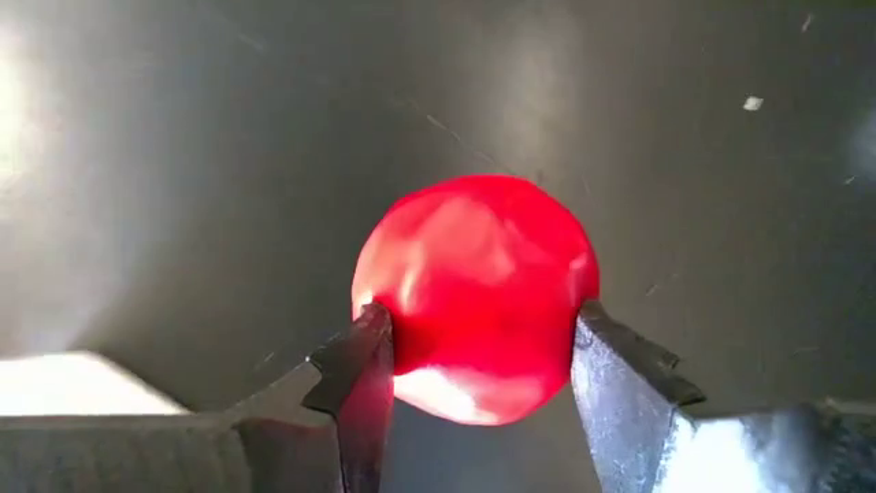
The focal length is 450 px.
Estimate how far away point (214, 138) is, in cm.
20.4
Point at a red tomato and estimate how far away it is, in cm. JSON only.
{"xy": [477, 296], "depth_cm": 9.7}
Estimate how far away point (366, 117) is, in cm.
19.8
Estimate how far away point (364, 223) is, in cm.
20.0
